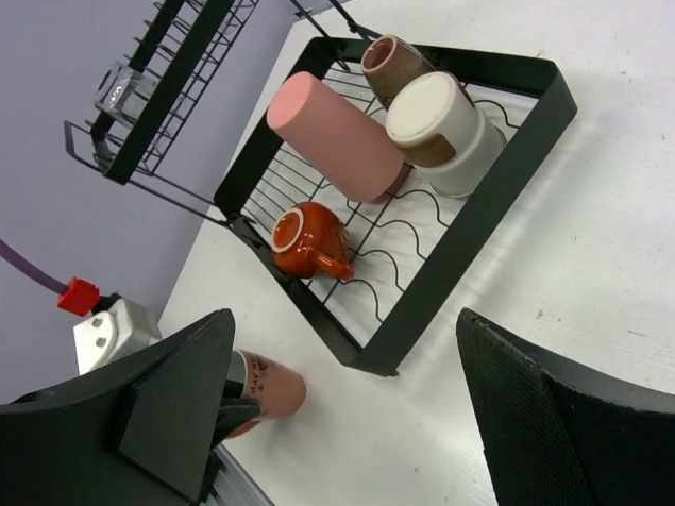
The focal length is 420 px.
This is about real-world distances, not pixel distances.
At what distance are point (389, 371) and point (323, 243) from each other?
14.1cm

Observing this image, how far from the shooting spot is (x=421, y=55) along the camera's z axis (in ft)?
1.291

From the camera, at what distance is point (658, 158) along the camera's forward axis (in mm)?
297

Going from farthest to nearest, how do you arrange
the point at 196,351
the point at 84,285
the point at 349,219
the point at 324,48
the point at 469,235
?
the point at 324,48, the point at 349,219, the point at 469,235, the point at 84,285, the point at 196,351

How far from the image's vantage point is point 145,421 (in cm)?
8.3

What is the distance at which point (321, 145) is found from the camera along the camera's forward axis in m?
0.393

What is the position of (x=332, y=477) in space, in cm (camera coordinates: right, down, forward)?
(-0.5, 21.3, 39.0)

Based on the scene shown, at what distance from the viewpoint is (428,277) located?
0.324 m

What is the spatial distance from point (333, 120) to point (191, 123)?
0.493m

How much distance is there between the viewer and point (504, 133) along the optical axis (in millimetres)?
371

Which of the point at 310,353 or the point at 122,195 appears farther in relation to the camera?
the point at 122,195

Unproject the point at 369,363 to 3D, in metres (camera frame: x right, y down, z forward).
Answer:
(0.026, 0.088, 0.334)

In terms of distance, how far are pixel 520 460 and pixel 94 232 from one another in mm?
767

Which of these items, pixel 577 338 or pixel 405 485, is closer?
pixel 577 338

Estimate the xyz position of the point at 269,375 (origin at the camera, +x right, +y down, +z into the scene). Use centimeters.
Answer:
(-6.7, 12.2, 41.4)

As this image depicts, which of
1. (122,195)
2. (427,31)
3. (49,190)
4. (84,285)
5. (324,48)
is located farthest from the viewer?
(122,195)

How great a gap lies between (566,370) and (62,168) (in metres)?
0.769

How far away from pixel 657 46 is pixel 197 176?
707mm

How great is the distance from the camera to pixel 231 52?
0.803 metres

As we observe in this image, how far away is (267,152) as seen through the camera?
0.634 metres

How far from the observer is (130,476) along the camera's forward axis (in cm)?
7.8

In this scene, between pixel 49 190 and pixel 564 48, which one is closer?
pixel 564 48

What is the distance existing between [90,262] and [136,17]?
1.352 feet
